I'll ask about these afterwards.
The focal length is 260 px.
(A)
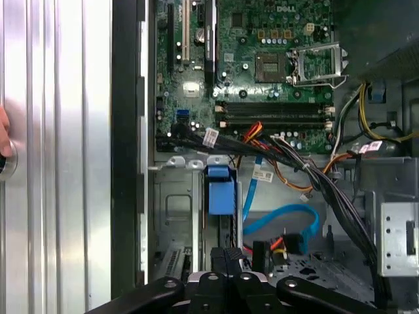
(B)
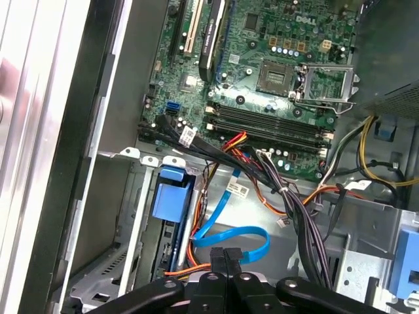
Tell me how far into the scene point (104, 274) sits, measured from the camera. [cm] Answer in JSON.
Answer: {"result_cm": 24.0}
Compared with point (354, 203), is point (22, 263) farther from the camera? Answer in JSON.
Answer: {"result": true}
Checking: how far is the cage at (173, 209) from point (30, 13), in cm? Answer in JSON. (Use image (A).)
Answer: {"result_cm": 35.3}
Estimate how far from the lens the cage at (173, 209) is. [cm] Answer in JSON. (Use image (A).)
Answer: {"result_cm": 36.8}
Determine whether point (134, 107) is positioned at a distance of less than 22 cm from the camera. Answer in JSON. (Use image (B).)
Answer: {"result": false}
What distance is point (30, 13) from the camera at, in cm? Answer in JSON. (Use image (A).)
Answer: {"result_cm": 37.4}
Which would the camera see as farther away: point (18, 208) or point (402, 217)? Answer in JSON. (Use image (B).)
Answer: {"result": "point (18, 208)"}
